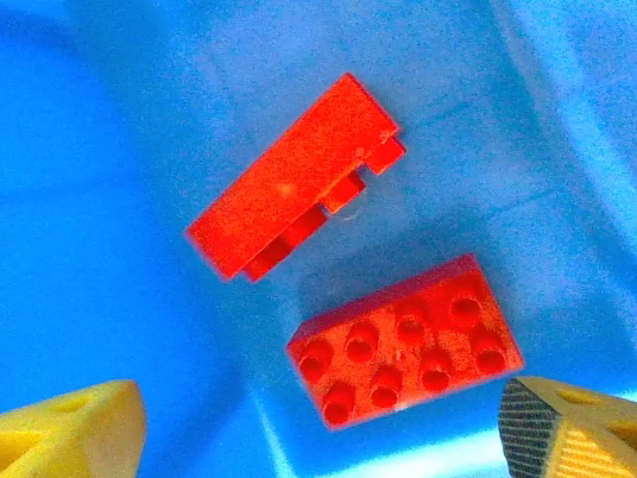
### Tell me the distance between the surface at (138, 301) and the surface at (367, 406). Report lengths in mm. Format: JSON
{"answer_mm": 79}

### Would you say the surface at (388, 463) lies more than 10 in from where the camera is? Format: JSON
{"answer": false}

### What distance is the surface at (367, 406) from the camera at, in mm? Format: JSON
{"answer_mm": 145}

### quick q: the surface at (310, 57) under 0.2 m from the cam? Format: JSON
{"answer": true}

